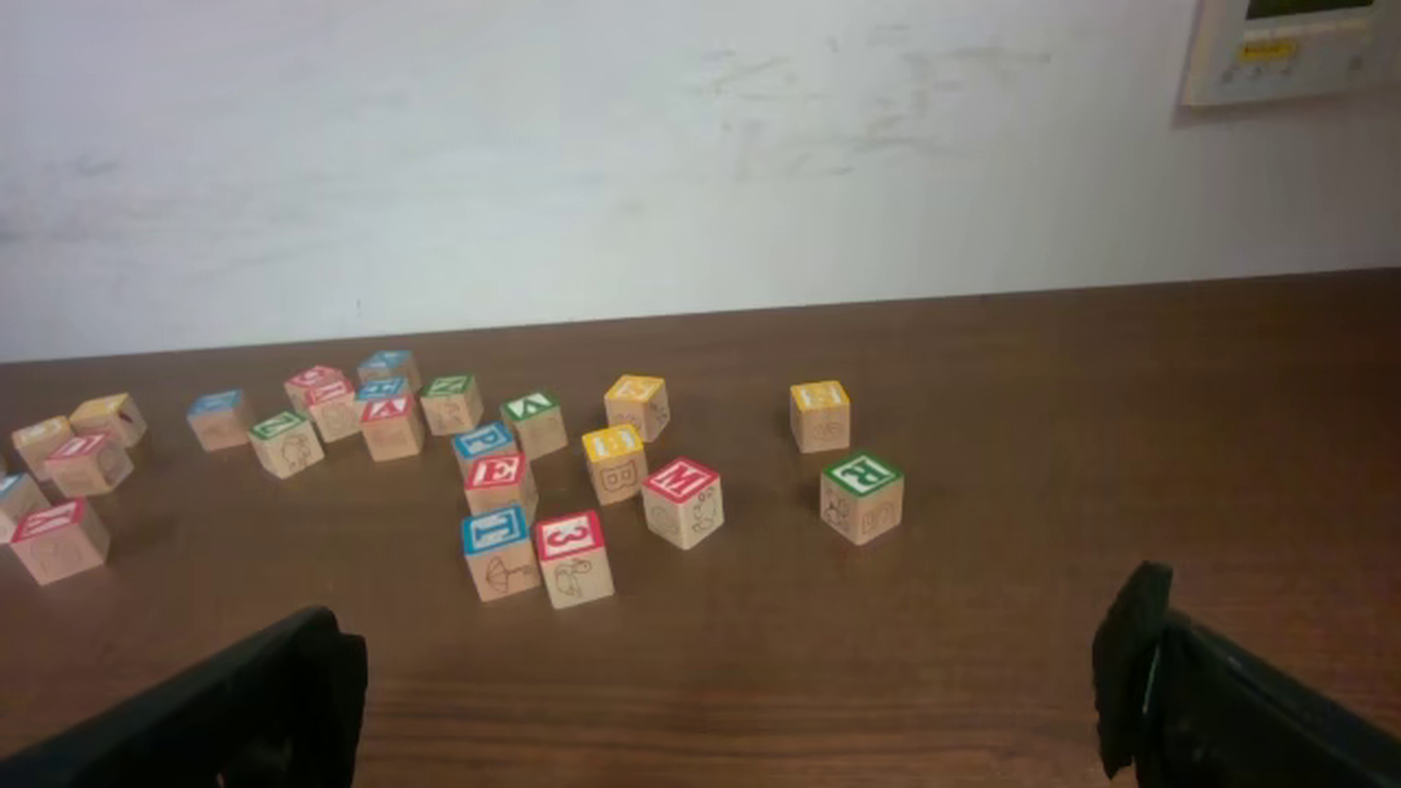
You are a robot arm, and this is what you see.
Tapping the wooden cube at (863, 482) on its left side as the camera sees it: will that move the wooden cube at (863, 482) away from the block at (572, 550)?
Yes.
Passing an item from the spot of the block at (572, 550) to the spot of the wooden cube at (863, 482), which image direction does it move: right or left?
Right.
